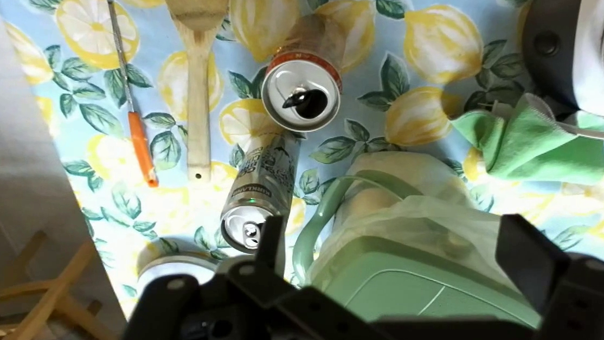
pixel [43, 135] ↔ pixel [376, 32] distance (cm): 137.4
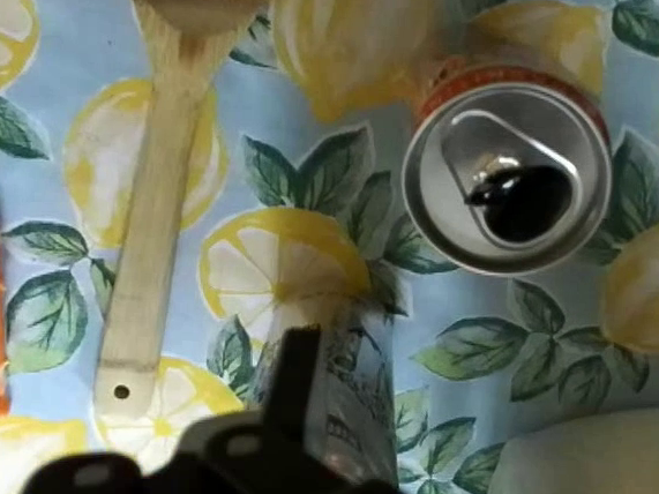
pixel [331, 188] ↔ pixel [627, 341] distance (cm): 15.8
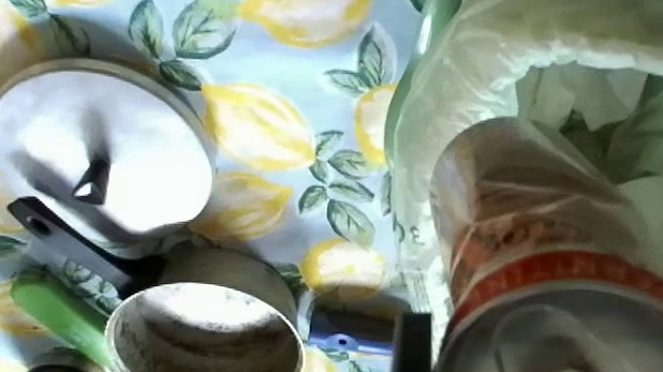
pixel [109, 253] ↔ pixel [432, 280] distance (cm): 33.2
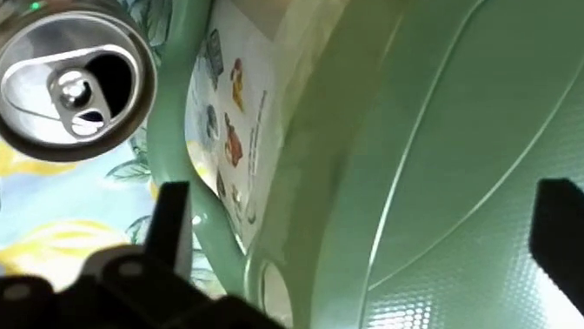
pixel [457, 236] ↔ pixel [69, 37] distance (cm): 13.5
